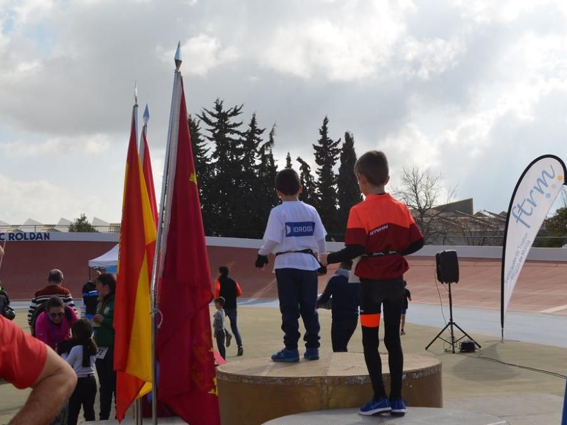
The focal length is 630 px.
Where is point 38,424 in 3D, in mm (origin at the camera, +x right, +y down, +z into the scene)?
(-765, 662, 1951)

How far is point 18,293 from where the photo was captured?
105ft

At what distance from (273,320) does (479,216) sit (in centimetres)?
6142

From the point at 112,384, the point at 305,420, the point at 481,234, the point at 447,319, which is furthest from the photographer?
the point at 481,234

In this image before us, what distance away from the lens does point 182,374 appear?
4.53m

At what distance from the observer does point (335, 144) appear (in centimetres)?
6618

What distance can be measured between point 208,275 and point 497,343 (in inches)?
417

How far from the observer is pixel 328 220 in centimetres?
6023

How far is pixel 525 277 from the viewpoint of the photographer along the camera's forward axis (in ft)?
95.2

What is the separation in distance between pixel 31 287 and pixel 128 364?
3137cm

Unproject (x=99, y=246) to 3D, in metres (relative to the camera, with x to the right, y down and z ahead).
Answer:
(-11.76, 2.20, 40.09)

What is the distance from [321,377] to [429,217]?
2564 inches

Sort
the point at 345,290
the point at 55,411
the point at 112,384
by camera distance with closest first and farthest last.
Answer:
the point at 55,411 → the point at 112,384 → the point at 345,290

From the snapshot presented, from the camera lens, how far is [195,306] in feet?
15.1

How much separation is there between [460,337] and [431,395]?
9.34m

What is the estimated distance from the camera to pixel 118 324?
4.82 metres

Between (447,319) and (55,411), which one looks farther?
(447,319)

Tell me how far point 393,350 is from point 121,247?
2301 millimetres

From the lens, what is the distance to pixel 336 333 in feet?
29.6

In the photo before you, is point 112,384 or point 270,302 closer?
point 112,384

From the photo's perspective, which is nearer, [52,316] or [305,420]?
[305,420]

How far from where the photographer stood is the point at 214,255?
40525mm

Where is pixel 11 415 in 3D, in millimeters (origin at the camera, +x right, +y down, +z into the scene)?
(-3312, 2478, 7624)
